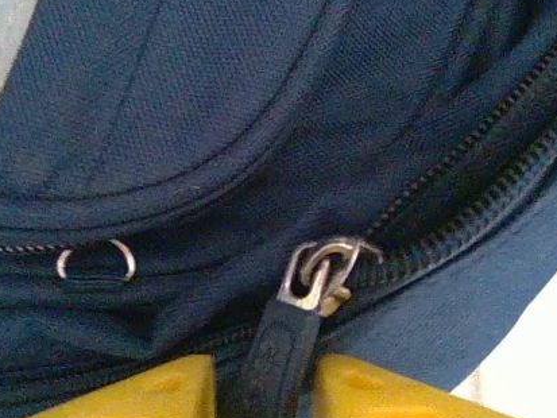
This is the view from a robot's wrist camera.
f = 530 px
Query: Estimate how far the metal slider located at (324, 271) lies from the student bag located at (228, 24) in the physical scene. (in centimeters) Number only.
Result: 4.3
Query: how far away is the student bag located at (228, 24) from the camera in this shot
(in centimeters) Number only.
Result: 8.3
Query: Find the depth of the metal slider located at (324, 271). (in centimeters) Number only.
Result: 9.0
